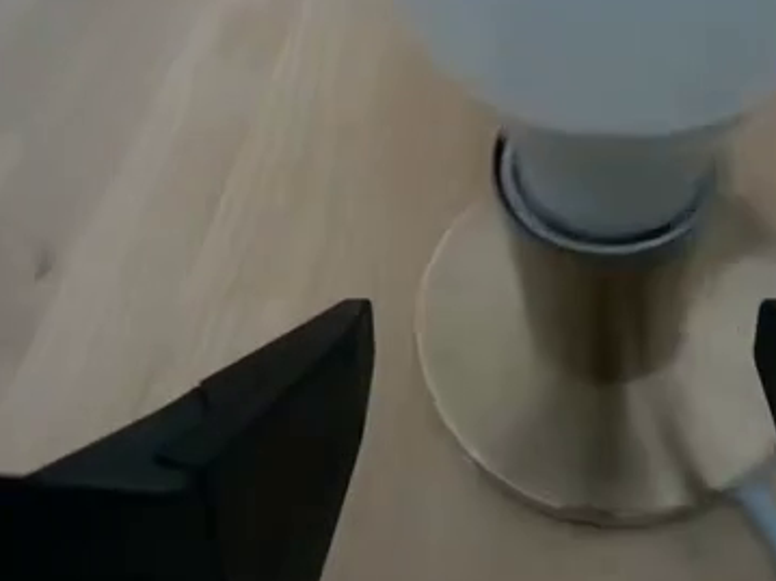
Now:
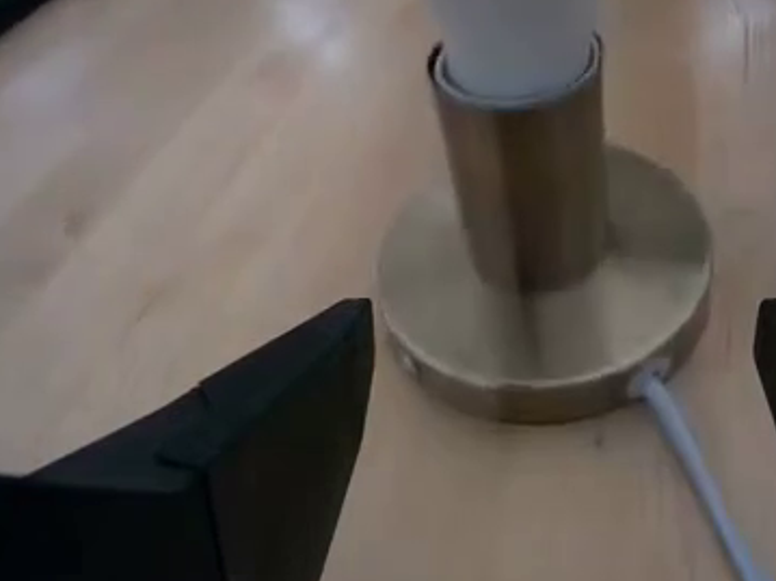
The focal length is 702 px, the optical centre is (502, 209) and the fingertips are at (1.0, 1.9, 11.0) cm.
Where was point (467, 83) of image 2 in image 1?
[543, 202]
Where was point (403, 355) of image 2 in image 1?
[463, 453]
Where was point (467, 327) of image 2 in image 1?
[532, 424]
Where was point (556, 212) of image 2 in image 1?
[647, 329]
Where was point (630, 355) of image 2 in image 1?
[722, 471]
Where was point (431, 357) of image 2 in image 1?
[494, 466]
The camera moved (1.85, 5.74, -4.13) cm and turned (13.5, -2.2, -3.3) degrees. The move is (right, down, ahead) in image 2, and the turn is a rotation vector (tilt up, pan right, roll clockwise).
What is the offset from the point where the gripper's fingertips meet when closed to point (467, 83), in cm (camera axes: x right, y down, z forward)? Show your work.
Match in image 1: (543, 202)
Lens distortion: small
With the camera's turn undone = (543, 202) rotated by (-13.5, 2.2, 3.3) degrees = (567, 374)
Disparity in y = 374 - 83 = 291 px
Pixels from centre = 374 - 209 = 165 px
Depth = (focal length * move down - pixels from centre * move ahead) / disparity = (702 * 5.74 - 165 * (-4.13)) / 291 = (4029.48 - (-681.45)) / 291 = 4710.93 / 291 = 16.2 cm
Right of the camera = (x - centre x) * depth / focal length = (467 - 502) * 16.2 / 702 = -0.8 cm
Down from the camera = (y - centre y) * depth / focal length = (83 - 209) * 16.2 / 702 = -2.9 cm
From the fingertips = (right, down, depth) - fingertips = (-0.8, -2.9, 16.2) - (1.0, 1.9, 11.0) = (-1.8, -4.8, 5.2) cm
Is that point where the fingertips would close? no
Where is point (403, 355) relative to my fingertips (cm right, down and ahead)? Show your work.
Match in image 1: (463, 453)
Lens distortion: small
With the camera's turn undone = (463, 453) rotated by (-13.5, 2.2, 3.3) degrees = (466, 656)
Disparity in y = 656 - 355 = 301 px
Pixels from centre = 656 - 209 = 447 px
Depth = (focal length * move down - pixels from centre * move ahead) / disparity = (702 * 5.74 - 447 * (-4.13)) / 301 = (4029.48 - (-1846.11)) / 301 = 5875.59 / 301 = 19.5 cm
Right of the camera = (x - centre x) * depth / focal length = (403 - 502) * 19.5 / 702 = -2.8 cm
Down from the camera = (y - centre y) * depth / focal length = (355 - 209) * 19.5 / 702 = 4.1 cm
From the fingertips = (right, down, depth) - fingertips = (-2.8, 4.1, 19.5) - (1.0, 1.9, 11.0) = (-3.8, 2.2, 8.5) cm
Is that point where the fingertips would close? no
